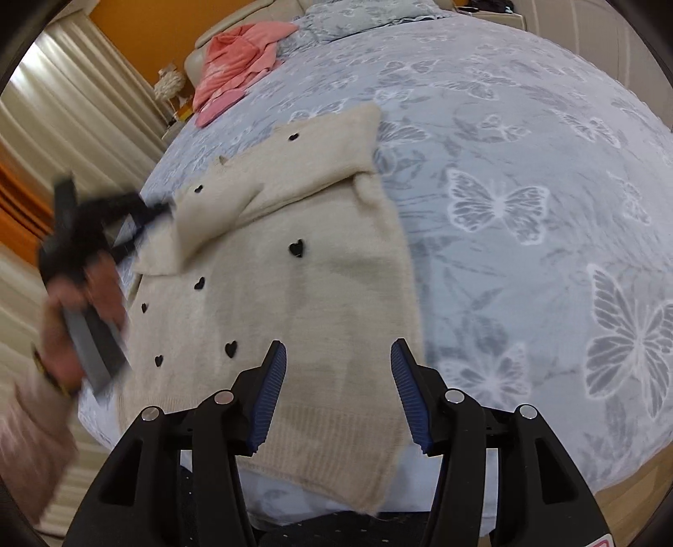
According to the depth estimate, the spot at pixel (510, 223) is 8 in from the camera.
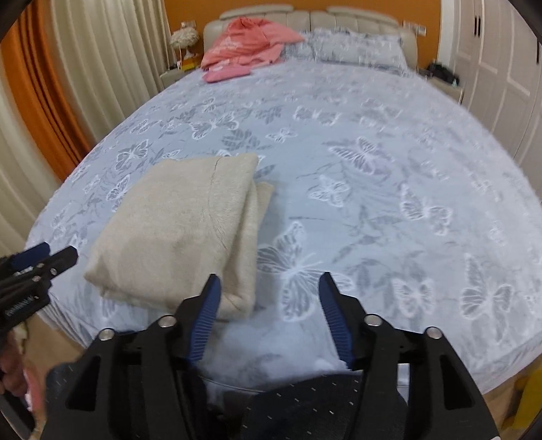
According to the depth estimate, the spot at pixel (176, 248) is 9 in from the camera.
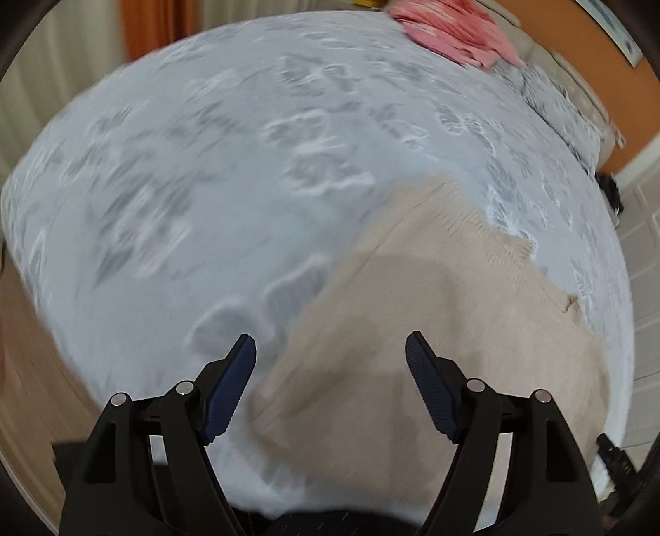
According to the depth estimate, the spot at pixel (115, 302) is 5 in from the camera.
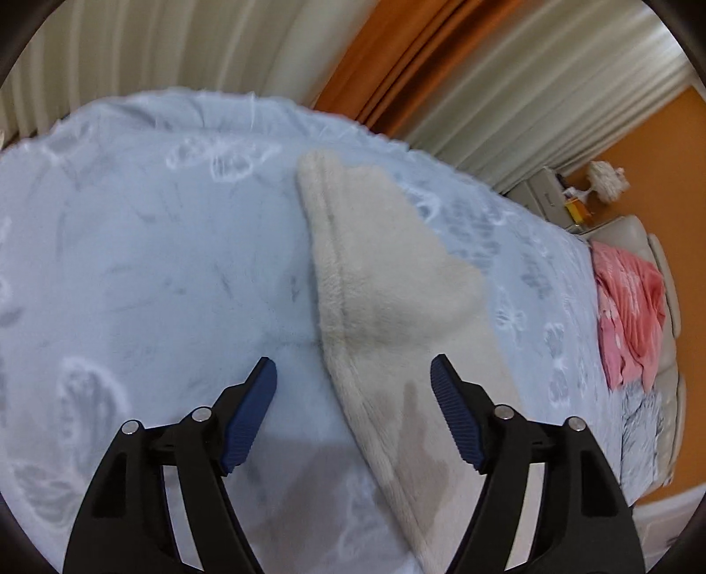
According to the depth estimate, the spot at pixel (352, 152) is 8 in from the camera.
